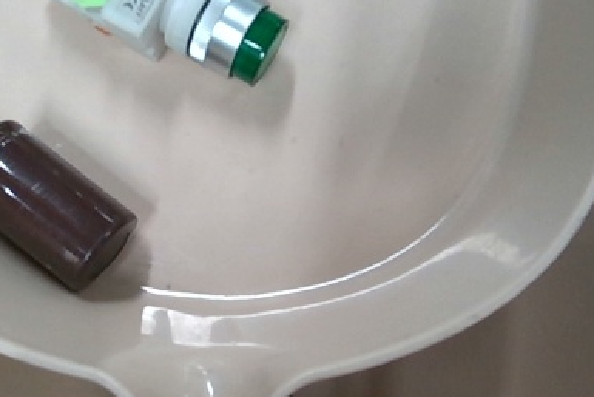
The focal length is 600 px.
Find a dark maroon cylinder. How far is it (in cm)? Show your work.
Pixel: (17, 184)
Edges: (11, 239), (70, 166)
Size in pixels = sqrt((70 - 11)^2 + (239 - 166)^2) = 94 px
Real size: about 2.9 cm
Distance = focal length * real size / size in pixels = 600 * 2.9 / 94 = 18.5 cm
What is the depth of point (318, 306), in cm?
18.7
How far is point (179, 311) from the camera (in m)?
0.190
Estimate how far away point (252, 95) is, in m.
0.202
